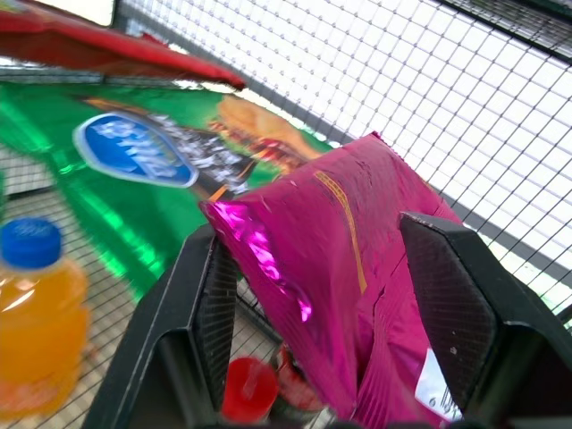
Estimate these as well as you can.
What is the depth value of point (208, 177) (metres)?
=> 0.157 meters
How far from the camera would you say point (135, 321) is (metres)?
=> 0.063 meters
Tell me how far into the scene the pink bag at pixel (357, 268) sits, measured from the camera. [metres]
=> 0.115 meters
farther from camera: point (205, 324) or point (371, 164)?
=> point (371, 164)
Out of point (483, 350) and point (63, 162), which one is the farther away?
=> point (63, 162)
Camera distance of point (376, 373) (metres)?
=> 0.105 meters
